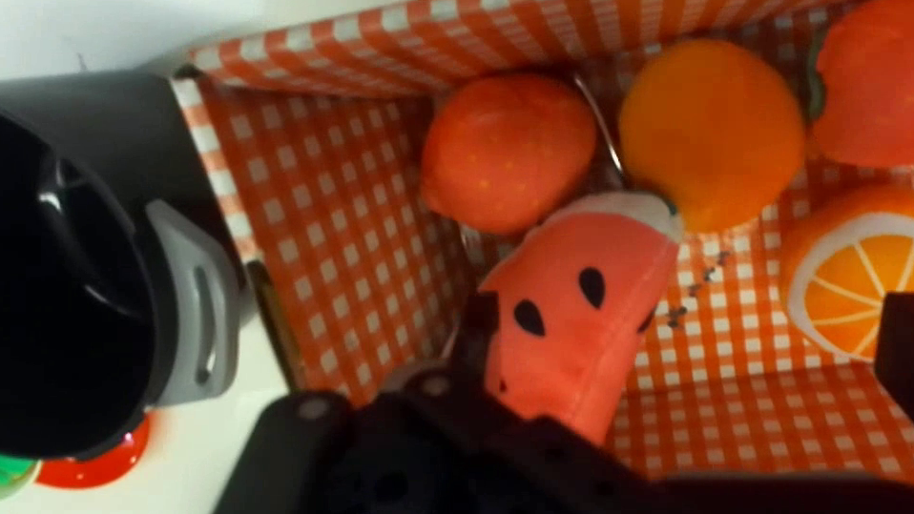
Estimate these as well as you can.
Q: What displacement of the round orange plush located at (712, 119), in camera-frame left/right, up/down and forward/back, would make it coincide with the orange slice located at (877, 245)?
A. 49 mm to the left, 36 mm up, 6 mm forward
B. 49 mm to the left, 36 mm down, 6 mm forward
C. 49 mm to the right, 36 mm down, 6 mm forward
D. 49 mm to the right, 36 mm up, 6 mm forward
A: C
Q: Is the round orange plush narrower than 100 mm or not?
A. No
B. Yes
A: B
